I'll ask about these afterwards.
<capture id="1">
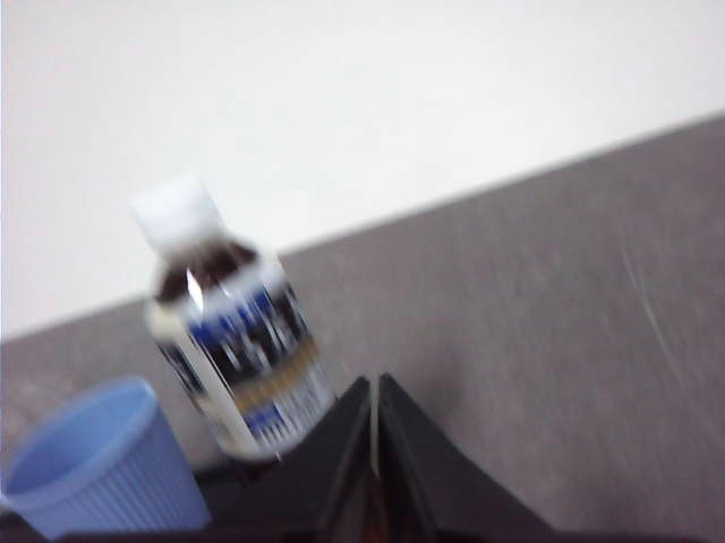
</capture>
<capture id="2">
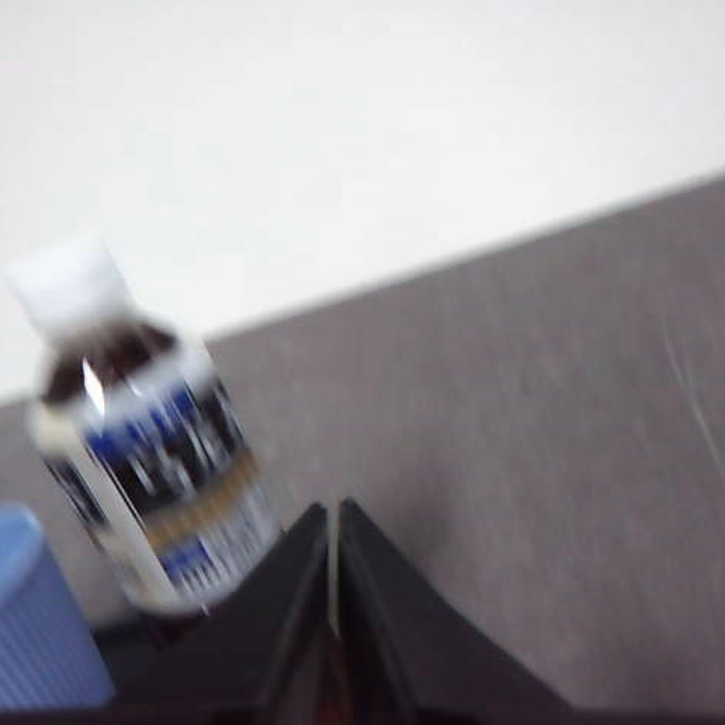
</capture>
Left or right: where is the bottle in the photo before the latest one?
left
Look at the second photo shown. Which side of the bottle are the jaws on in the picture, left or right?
right
